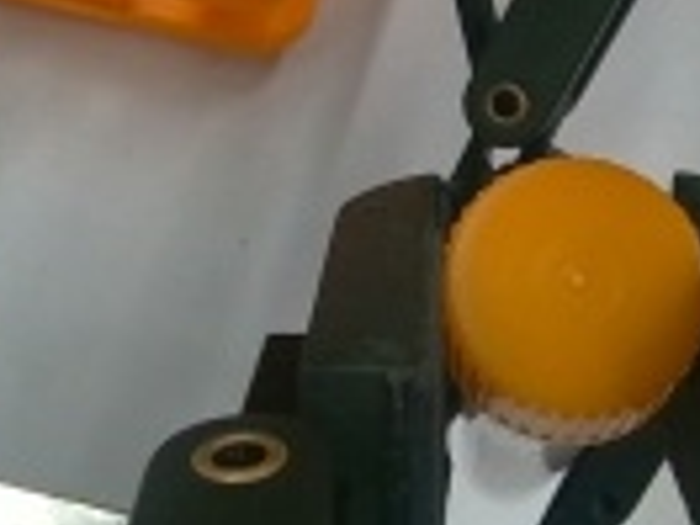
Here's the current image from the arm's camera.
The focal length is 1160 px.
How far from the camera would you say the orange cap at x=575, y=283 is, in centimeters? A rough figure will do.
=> 8 cm
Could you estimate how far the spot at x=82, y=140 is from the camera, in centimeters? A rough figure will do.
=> 28 cm
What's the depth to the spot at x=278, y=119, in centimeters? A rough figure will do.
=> 29 cm
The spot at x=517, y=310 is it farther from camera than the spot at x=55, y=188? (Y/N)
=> N
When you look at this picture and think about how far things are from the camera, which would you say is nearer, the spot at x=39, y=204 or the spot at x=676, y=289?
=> The spot at x=676, y=289
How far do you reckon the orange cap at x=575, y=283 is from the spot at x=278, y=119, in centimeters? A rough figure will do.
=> 21 cm
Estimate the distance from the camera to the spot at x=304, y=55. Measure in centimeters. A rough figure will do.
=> 29 cm
